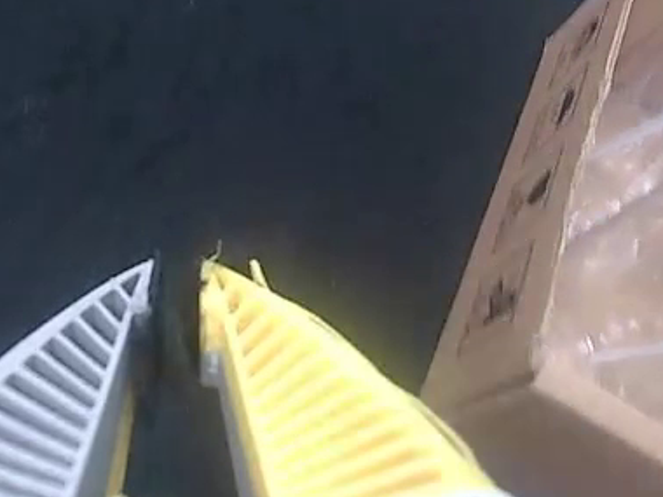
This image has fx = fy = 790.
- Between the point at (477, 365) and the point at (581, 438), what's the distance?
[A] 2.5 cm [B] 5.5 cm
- [A] 2.5 cm
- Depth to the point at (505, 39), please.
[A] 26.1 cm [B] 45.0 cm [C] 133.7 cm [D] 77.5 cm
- [A] 26.1 cm
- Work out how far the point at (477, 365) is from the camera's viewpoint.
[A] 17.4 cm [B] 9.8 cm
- [A] 17.4 cm
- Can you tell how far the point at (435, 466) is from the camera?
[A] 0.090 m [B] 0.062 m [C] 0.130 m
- [A] 0.090 m
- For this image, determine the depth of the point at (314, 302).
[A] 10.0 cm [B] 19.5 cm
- [B] 19.5 cm
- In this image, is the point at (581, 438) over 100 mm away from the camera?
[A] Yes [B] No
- [A] Yes
